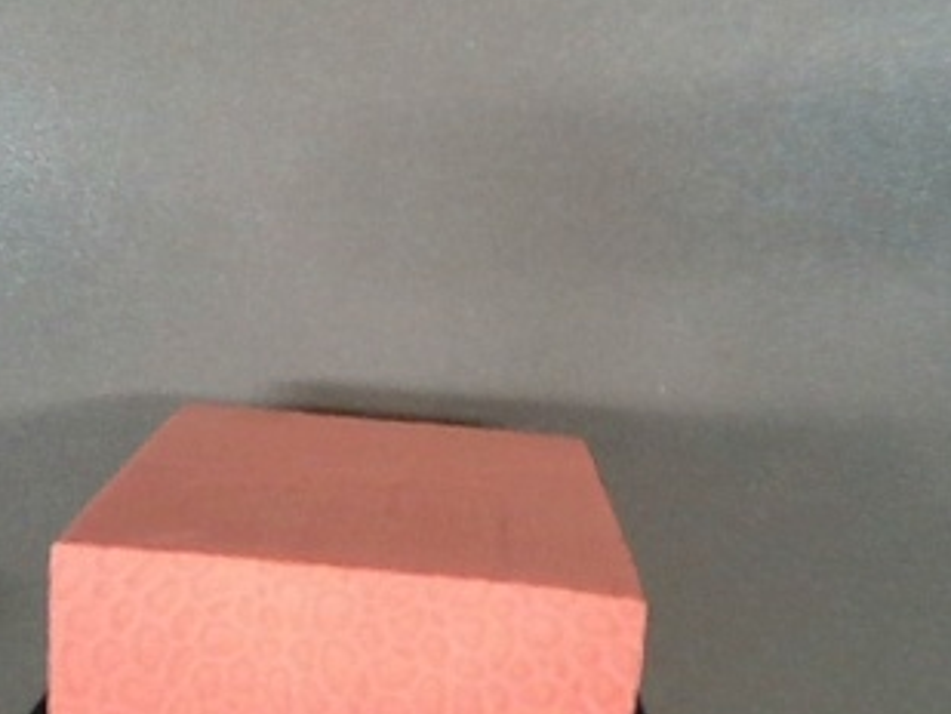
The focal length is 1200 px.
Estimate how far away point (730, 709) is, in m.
0.207
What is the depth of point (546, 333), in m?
0.202
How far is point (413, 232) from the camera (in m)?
0.201
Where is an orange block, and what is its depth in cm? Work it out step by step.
Location: (349, 638)
Edges: (50, 707), (631, 711)
Size in the image = sqrt((631 - 50)^2 + (711 - 707)^2) = 581 px
Real size ≈ 5.9 cm
Depth = focal length * real size / size in the image = 1200 * 5.9 / 581 = 12.2 cm
